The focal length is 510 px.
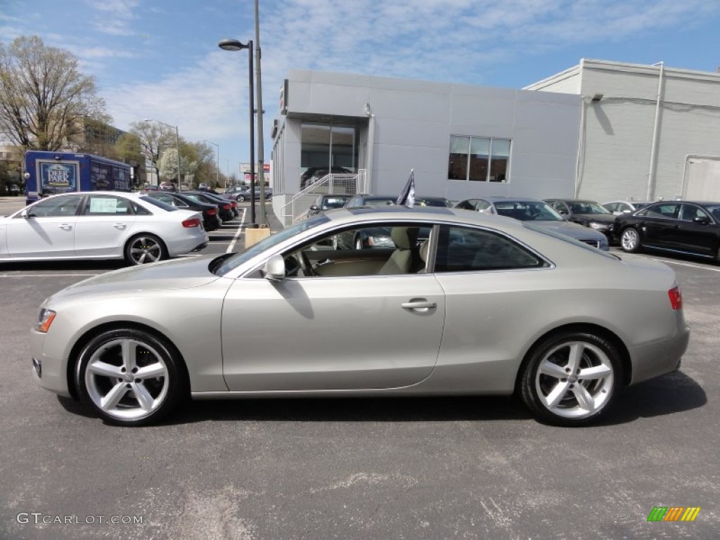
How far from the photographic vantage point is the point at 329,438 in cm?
333

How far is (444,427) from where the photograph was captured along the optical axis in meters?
3.52

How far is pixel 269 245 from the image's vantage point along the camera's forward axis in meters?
3.70

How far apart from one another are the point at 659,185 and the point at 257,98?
2092 centimetres

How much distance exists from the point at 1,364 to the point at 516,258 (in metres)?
4.56

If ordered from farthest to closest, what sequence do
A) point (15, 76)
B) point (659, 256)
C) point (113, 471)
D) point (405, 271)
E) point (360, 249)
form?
point (15, 76) > point (659, 256) > point (360, 249) > point (405, 271) > point (113, 471)

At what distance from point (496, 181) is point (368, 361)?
2187cm

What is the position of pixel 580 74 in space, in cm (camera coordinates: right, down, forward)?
(1036, -921, 2391)

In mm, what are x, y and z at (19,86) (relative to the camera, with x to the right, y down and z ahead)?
(-31799, -17163, 47469)

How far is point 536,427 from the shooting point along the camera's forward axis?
3.53 meters

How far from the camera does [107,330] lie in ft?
10.9

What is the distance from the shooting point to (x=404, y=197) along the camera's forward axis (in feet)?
18.5

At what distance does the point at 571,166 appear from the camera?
24.3 metres

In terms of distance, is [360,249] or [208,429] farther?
[360,249]

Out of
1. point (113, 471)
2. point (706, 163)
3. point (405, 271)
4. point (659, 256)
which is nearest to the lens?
point (113, 471)

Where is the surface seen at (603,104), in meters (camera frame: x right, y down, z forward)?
(11.58, -7.87, 24.17)

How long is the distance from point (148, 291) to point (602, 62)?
2629 centimetres

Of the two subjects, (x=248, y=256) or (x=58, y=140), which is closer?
(x=248, y=256)

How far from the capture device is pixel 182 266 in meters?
3.95

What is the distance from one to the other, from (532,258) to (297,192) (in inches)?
786

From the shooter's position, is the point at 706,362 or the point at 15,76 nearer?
the point at 706,362

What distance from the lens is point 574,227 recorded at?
30.4 feet

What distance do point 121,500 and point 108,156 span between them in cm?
6765
